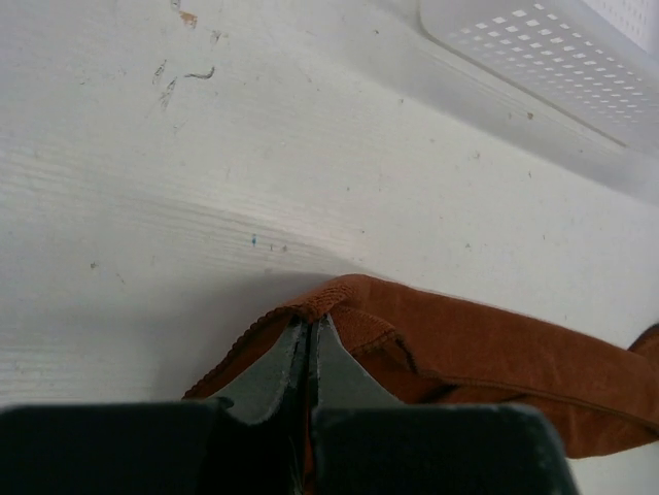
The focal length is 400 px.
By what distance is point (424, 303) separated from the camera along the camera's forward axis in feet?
0.877

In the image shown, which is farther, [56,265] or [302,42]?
[302,42]

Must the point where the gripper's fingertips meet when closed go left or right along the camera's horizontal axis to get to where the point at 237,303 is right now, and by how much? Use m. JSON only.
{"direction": "left", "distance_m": 0.045}

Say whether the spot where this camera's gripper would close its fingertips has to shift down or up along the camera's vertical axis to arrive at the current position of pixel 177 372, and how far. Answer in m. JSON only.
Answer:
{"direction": "down", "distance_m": 0.038}

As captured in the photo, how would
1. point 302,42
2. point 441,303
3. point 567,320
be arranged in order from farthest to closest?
point 567,320, point 441,303, point 302,42

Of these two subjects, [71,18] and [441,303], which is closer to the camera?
[71,18]

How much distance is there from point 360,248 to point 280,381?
172mm

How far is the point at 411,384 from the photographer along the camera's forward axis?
261 millimetres

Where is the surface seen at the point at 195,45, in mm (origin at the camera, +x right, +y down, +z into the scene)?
(-73, -106, 205)

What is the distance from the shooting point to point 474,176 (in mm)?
295

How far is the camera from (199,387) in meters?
0.204

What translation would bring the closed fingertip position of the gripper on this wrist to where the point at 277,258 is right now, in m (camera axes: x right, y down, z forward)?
(-0.025, -0.020, 0.079)

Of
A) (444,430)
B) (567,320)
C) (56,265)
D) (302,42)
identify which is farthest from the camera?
(567,320)

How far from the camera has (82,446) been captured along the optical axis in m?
0.031

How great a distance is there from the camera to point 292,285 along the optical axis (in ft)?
0.760

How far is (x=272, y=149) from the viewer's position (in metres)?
0.225

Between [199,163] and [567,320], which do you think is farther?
[567,320]

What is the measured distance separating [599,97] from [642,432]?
1.013 feet

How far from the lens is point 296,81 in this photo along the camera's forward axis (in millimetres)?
231

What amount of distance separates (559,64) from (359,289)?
188 mm

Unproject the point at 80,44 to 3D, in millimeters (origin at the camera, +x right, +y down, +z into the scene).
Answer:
(-118, -95, 183)

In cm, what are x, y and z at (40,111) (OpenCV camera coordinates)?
(-13.1, -6.2, 17.6)

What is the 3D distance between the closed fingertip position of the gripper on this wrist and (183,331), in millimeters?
92

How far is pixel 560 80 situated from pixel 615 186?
0.537ft

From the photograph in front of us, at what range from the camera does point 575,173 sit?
350 mm

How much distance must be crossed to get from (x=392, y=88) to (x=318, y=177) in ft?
0.269

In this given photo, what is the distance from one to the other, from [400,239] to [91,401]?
7.58 inches
